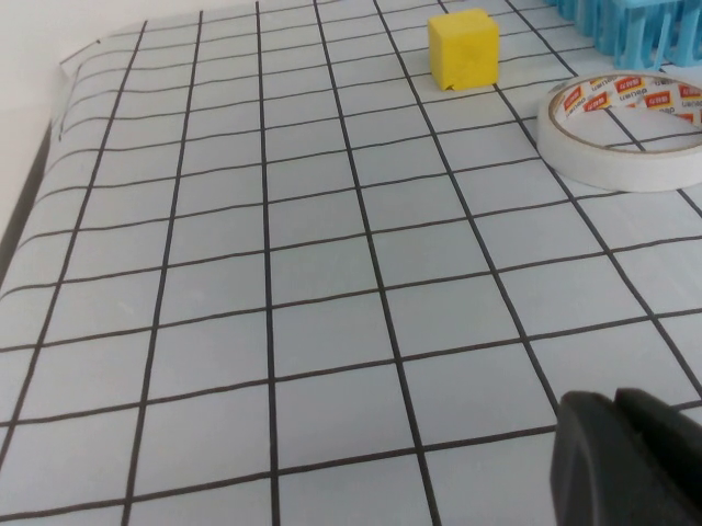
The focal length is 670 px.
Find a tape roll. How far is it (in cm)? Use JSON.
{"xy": [622, 130], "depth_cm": 39.6}
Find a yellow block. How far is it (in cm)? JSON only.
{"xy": [463, 46], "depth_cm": 44.1}
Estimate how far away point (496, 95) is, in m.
0.45
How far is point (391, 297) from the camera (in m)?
0.31
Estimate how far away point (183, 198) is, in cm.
40.0
